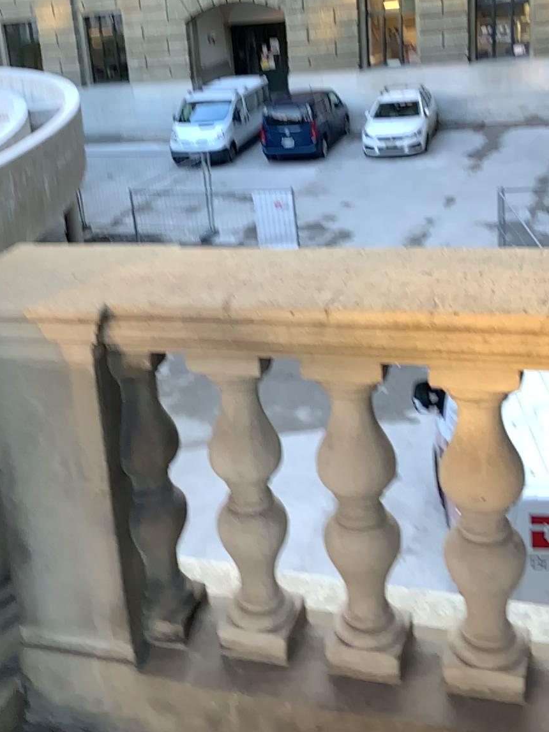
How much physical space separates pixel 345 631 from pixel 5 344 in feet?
2.85

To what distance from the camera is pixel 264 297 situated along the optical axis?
5.86 ft

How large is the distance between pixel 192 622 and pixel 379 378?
0.72 meters

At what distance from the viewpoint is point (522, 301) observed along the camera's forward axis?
5.41 ft

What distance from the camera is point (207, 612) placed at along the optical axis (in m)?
2.21

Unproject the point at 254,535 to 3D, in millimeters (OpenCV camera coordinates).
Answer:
(-41, 334, 2059)

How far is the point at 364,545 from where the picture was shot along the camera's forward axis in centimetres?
197

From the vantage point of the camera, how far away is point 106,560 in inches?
82.7

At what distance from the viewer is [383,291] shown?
172cm

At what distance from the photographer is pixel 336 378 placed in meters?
1.83

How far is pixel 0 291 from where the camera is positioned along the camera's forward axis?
1.92 m

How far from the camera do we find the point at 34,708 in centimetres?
230

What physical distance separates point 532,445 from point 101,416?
2.62 ft

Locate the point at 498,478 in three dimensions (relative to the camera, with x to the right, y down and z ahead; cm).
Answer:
(39, 19, 184)

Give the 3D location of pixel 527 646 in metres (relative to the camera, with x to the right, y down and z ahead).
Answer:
(0.47, 0.52, 2.02)
